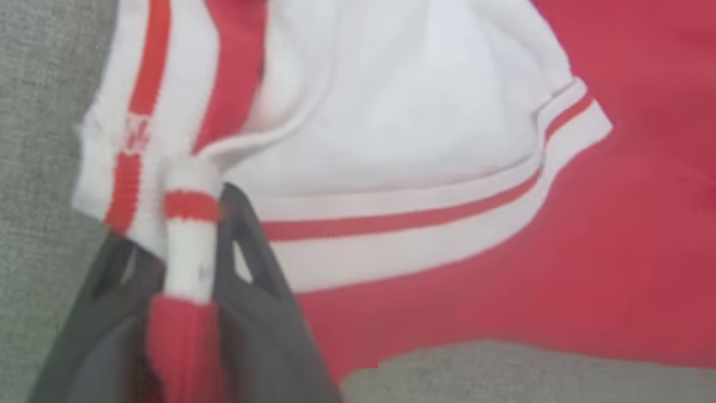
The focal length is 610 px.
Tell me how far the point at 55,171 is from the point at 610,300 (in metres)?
0.17

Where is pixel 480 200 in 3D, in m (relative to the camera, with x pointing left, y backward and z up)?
(-0.025, -0.138, 0.001)

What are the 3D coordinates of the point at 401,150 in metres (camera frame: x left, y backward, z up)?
(-0.008, -0.121, 0.010)

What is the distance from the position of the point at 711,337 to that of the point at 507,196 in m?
0.14

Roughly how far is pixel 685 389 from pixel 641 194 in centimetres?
8.3

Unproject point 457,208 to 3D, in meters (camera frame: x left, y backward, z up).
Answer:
(-0.020, -0.134, -0.001)

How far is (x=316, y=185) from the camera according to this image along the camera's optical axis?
11.5cm

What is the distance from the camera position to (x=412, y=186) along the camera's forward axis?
125 millimetres

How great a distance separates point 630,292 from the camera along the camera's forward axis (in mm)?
216

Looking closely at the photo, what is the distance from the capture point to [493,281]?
18.7 centimetres

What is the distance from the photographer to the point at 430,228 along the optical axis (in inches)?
5.20

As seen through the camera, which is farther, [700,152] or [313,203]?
[700,152]

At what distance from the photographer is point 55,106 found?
0.13 meters

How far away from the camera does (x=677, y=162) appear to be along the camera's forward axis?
0.23 metres

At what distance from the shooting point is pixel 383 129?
0.392 ft

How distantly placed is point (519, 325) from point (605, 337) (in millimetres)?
35

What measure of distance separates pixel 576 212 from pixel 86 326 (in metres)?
0.16

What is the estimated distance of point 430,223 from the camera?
0.13 metres

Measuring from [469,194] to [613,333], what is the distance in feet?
0.36
